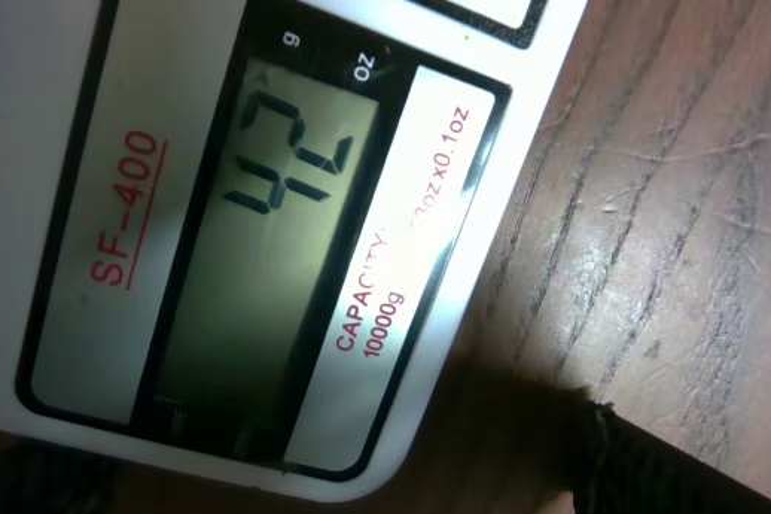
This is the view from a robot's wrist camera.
To grasp the display at (302, 121), what opening width is needed?
(A) 3 centimetres
(B) 2 centimetres
-> (B) 2 centimetres
